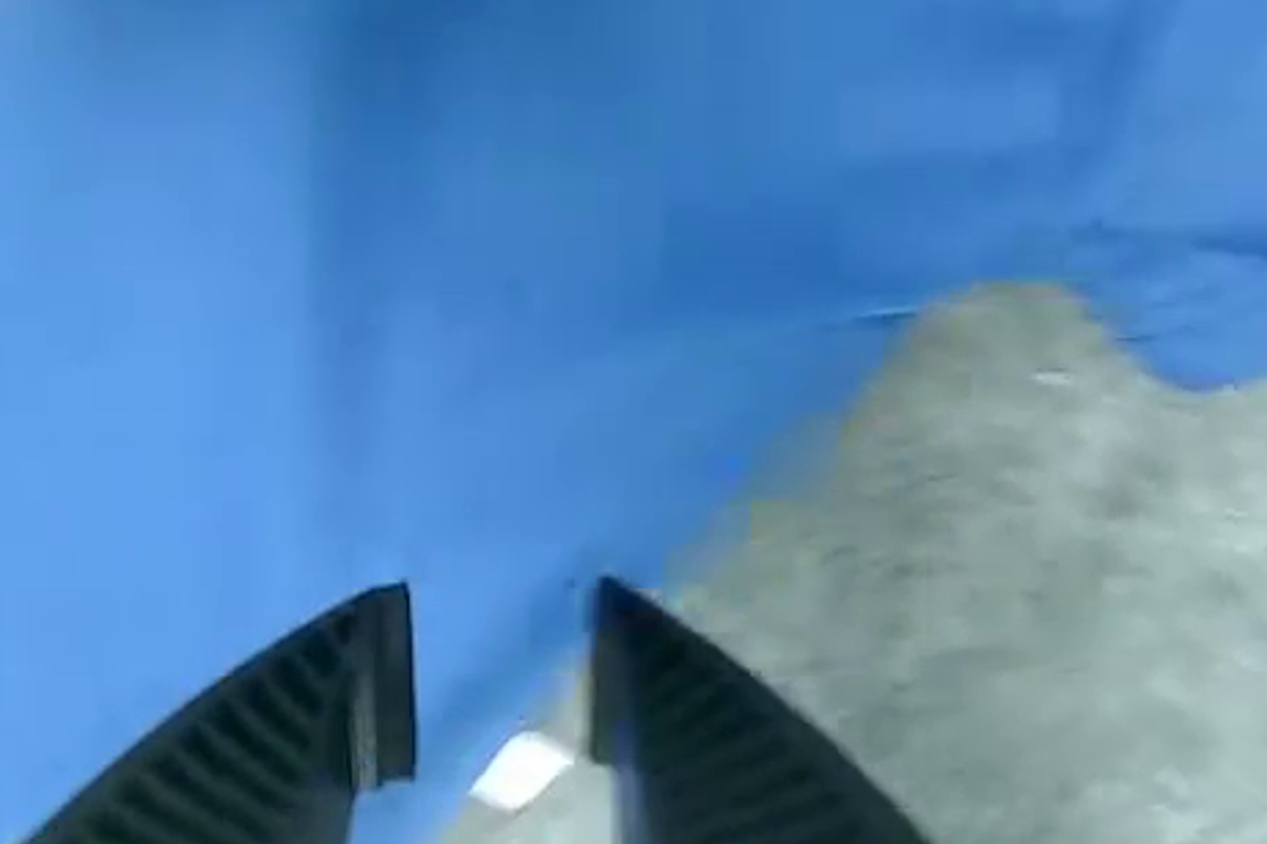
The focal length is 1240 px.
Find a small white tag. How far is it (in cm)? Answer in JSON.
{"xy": [520, 773], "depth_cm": 23.2}
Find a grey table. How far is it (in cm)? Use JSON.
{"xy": [1092, 551], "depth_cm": 21.4}
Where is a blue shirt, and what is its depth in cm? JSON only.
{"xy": [435, 196], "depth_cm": 19.7}
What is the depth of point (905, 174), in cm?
19.4
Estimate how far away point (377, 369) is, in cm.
20.7
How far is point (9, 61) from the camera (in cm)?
19.3
